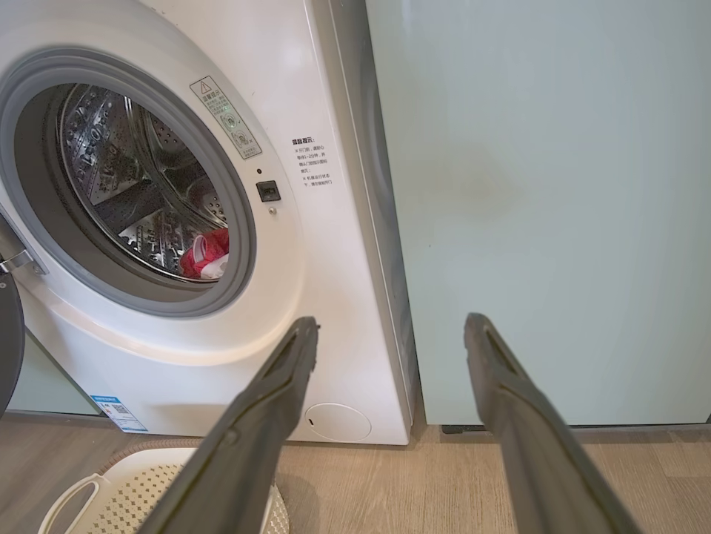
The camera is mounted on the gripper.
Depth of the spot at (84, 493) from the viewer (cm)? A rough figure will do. 53 cm from the camera.
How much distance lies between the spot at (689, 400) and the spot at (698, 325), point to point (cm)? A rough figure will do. I'd say 14 cm.
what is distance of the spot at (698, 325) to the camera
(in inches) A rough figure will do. Close to 15 in.
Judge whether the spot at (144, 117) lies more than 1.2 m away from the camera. No.
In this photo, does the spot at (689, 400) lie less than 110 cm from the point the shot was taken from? Yes.
